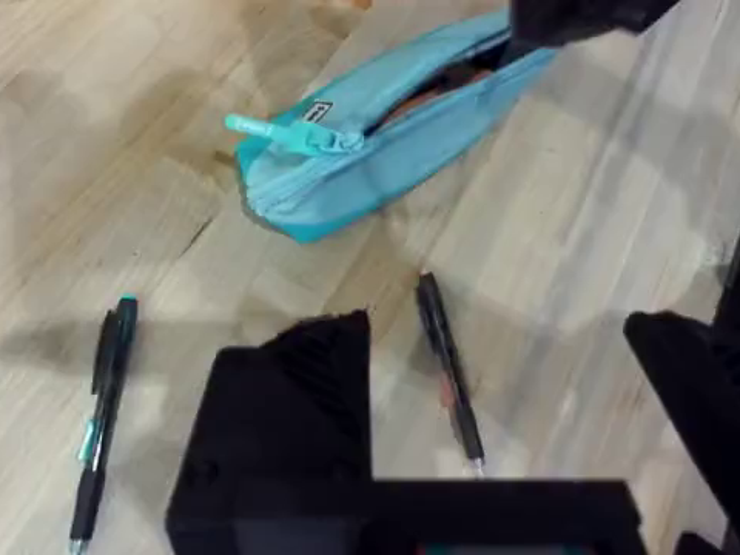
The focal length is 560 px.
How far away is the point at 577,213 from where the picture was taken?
45.2 cm

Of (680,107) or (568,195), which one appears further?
(680,107)

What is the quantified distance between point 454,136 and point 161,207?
190 millimetres

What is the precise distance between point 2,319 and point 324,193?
187mm

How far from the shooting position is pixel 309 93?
395 millimetres

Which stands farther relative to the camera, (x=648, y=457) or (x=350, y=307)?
(x=648, y=457)

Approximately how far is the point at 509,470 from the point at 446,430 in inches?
2.15

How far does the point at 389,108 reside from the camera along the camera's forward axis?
0.303m

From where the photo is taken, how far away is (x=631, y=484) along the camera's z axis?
413 mm

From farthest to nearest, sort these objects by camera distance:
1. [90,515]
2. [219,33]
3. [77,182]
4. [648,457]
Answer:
[648,457]
[219,33]
[77,182]
[90,515]

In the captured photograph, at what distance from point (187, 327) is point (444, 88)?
8.08 inches

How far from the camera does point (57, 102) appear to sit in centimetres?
33.8

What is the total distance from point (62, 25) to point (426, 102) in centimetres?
23.2

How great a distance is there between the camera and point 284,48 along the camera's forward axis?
396mm

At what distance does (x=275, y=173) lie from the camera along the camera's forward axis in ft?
1.046

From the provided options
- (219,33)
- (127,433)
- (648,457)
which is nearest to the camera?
(127,433)

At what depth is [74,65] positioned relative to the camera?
0.346 m

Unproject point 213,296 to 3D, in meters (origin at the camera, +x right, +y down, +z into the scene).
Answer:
(-0.095, 0.012, 0.343)

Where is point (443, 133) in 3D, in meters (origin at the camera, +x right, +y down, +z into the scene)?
(0.045, -0.089, 0.348)

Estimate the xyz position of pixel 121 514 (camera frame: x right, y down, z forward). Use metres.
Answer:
(-0.134, 0.127, 0.301)

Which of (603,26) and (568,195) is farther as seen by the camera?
(568,195)

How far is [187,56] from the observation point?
371 mm

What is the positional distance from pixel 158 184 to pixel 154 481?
0.175m
